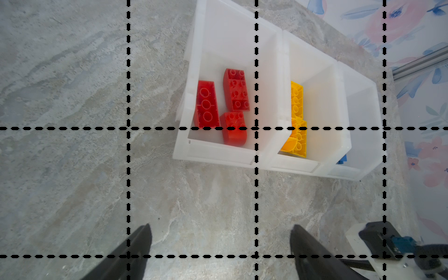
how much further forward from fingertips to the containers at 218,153 106 mm.
